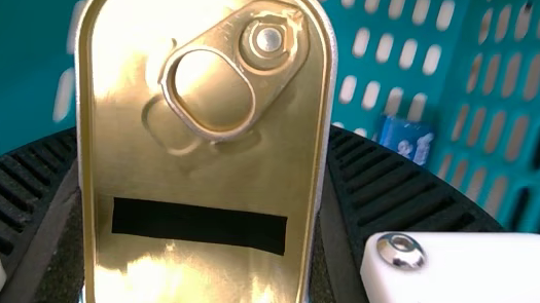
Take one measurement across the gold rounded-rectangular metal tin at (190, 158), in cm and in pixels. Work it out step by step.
Actual span ≈ 5.8 cm
Edges: (79, 158), (325, 158)
Span in pixels = 325 − 79 = 246 px
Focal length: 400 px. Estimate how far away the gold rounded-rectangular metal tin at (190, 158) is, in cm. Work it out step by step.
Distance from the camera = focal length × actual span ÷ span in pixels = 400 × 5.8 ÷ 246 = 9.4 cm
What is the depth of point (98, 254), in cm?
10.0
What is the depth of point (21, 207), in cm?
8.7
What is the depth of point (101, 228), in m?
0.100
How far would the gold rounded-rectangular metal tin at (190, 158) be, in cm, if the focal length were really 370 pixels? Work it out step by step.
Distance from the camera = focal length × actual span ÷ span in pixels = 370 × 5.8 ÷ 246 = 8.7 cm
